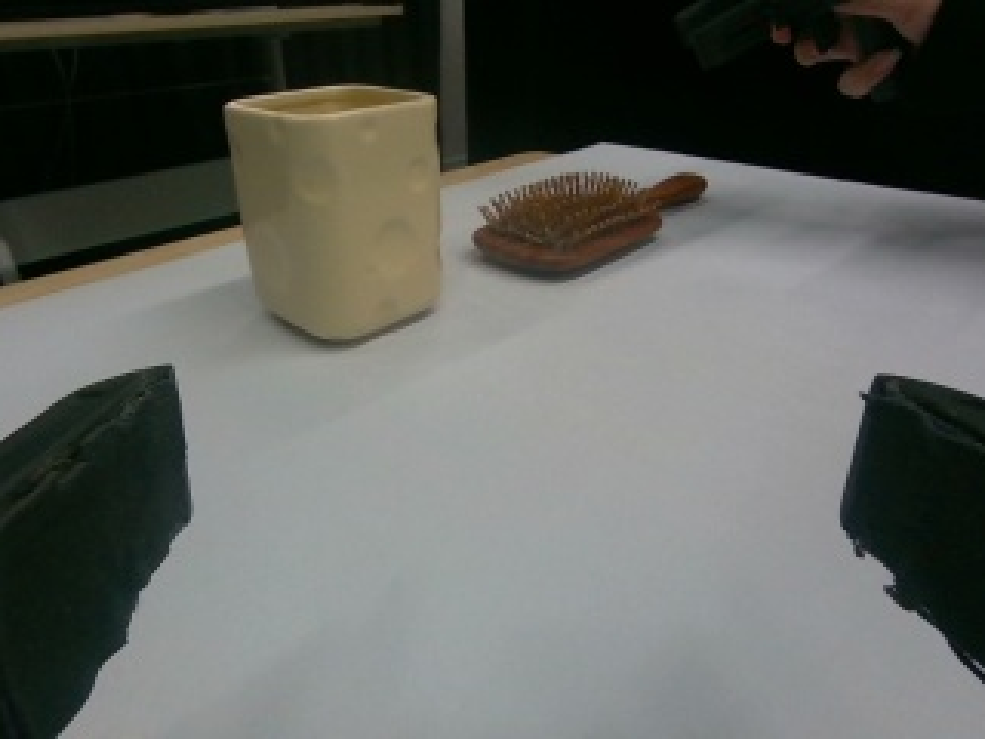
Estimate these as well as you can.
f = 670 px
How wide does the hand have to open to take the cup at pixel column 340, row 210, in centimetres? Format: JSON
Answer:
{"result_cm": 9.7}
